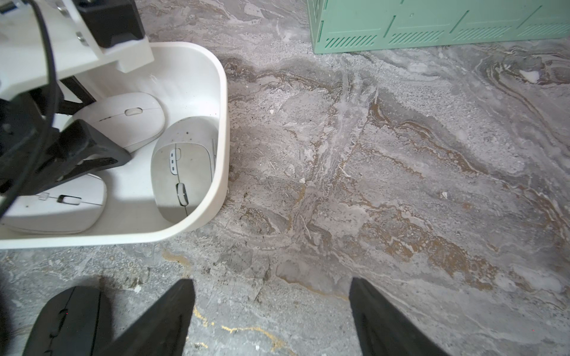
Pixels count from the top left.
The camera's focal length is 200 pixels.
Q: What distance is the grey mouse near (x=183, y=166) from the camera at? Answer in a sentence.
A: Measured from the camera, the grey mouse near (x=183, y=166) is 17.6 centimeters away.
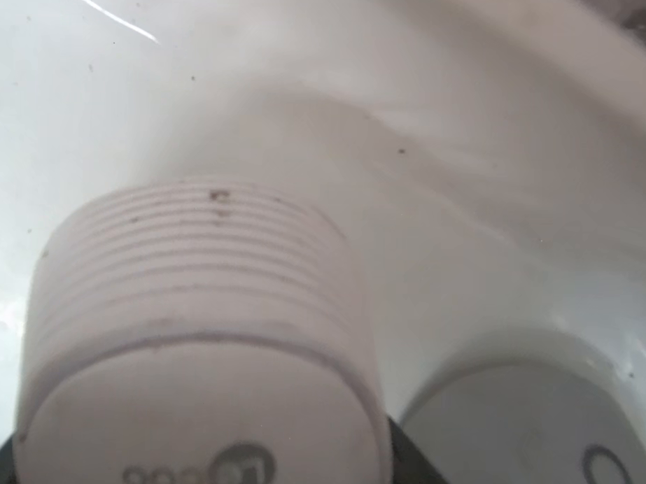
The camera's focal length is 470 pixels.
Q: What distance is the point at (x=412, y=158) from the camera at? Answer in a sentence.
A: Measured from the camera, the point at (x=412, y=158) is 11.6 centimeters away.
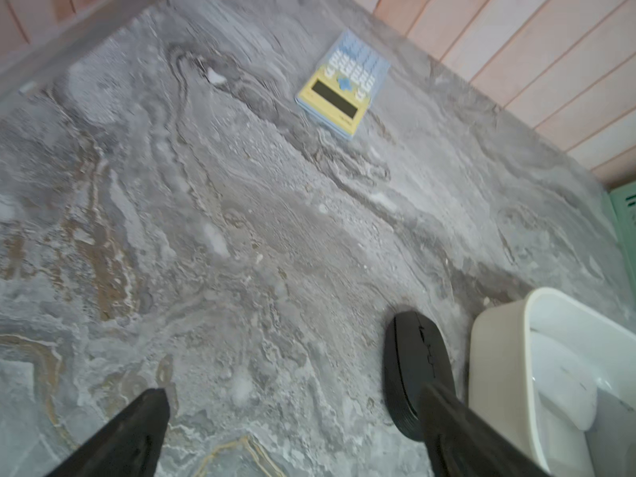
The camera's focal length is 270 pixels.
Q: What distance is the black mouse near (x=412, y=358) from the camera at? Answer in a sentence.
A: Measured from the camera, the black mouse near (x=412, y=358) is 22.9 centimeters away.
